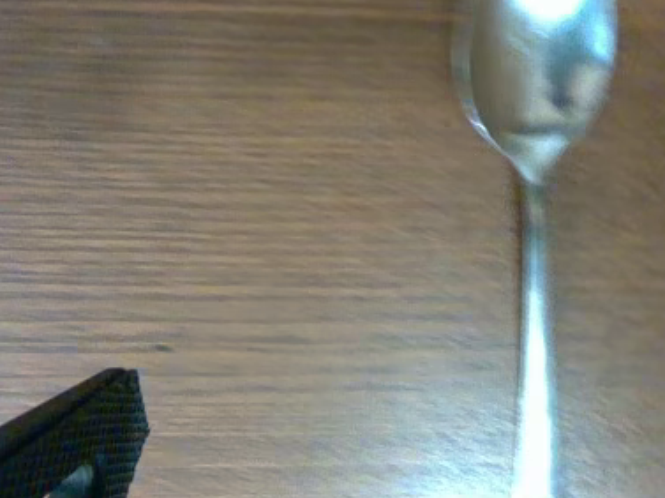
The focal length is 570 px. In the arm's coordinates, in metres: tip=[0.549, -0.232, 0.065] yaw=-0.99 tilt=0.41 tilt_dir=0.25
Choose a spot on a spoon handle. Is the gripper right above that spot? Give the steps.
Spoon handle: pixel (535, 339)
Going straight down, the gripper lands at: (378, 302)
Offset right in the picture ≈ 0.046 m
Offset up in the picture ≈ -0.012 m
Picture right, in the arm's axes = (cos(yaw), sin(yaw)) = (cos(-0.99), sin(-0.99)) = (0.549, -0.836)
Picture up, in the arm's axes = (-sin(yaw), cos(yaw)) = (0.836, 0.549)
Move = offset right × picture right + offset up × picture up = 0.046 × (0.549, -0.836) + (-0.012) × (0.836, 0.549) = (0.015, -0.045) m
Goal = tip + move = (0.549, -0.232) + (0.015, -0.045) = (0.564, -0.277) m
Length of the move = √(0.015² + (-0.045)²) = 0.047 m
Lined up (within 0.02 m)? 0.047 ≥ 0.02, so no
